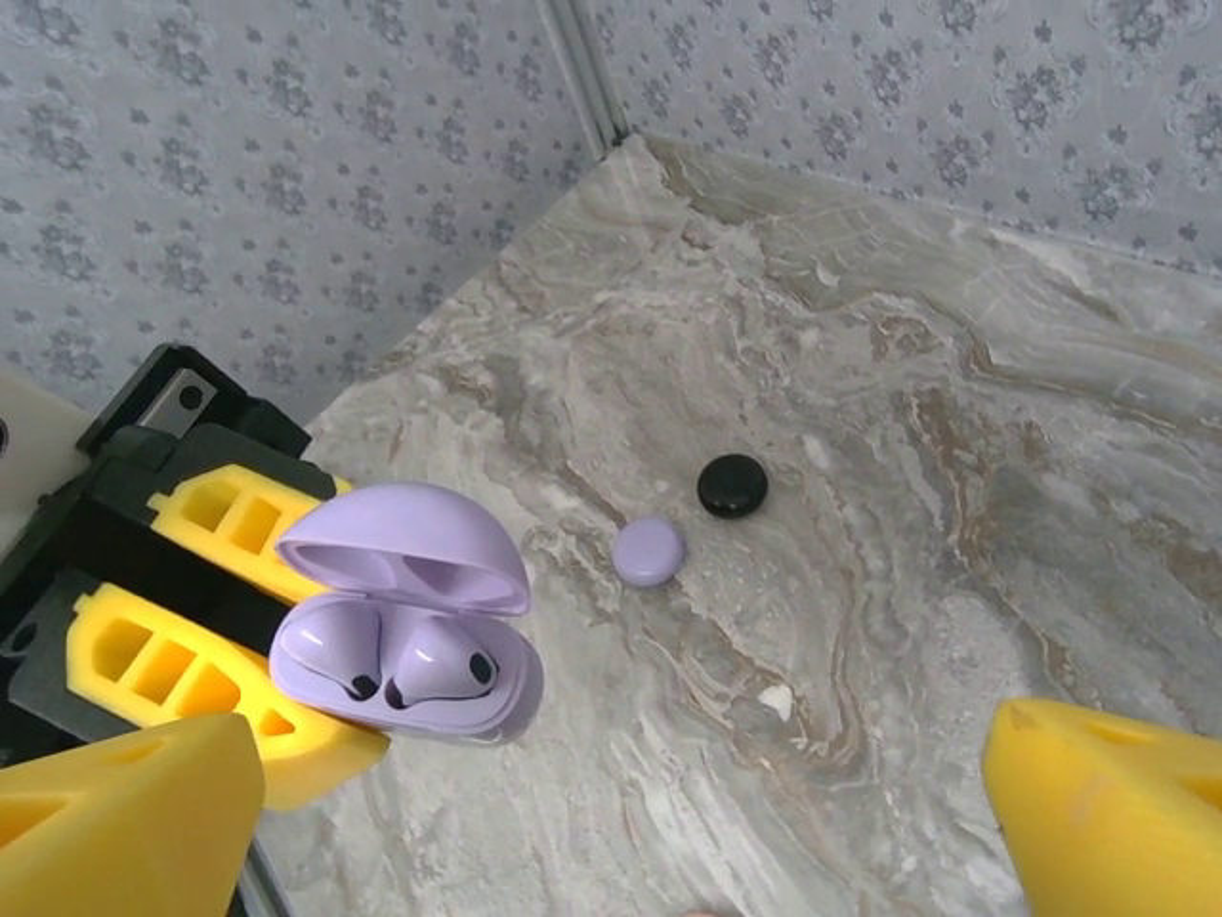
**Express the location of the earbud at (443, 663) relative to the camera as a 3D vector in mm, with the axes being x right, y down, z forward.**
[-28, 33, 121]

